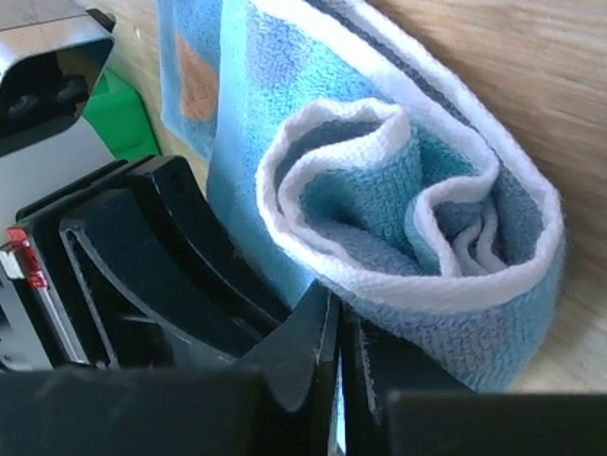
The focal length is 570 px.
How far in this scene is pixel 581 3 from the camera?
0.271 ft

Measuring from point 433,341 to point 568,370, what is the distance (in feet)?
0.143

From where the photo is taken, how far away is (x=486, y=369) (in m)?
0.106

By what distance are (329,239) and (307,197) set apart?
1.0 cm

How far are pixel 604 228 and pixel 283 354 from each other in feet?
0.198

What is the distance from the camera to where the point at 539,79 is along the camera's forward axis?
0.096 metres

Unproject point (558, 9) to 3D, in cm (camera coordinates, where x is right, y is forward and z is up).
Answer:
(4.0, 8.7, 3.5)

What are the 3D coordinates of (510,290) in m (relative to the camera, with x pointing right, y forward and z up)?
(0.035, 0.095, -0.011)

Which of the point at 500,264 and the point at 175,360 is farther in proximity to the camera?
the point at 175,360

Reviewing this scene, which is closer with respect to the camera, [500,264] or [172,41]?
[500,264]

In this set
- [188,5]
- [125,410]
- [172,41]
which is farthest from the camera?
[172,41]

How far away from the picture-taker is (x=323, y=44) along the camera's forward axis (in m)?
0.128

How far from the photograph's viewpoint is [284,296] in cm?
19.6

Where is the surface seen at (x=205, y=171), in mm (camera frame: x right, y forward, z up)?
(-56, 336, 33)

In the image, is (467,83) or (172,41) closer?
(467,83)

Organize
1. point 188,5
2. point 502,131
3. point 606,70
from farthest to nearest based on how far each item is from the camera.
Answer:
point 188,5 → point 502,131 → point 606,70

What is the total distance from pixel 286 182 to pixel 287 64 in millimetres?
39

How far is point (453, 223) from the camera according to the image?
113 millimetres

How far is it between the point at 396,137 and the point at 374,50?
0.022 metres

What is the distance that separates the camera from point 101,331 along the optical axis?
183 millimetres

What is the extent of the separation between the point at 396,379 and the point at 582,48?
0.192ft

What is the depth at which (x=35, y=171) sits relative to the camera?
7.27 inches

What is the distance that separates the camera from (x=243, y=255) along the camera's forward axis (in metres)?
0.203
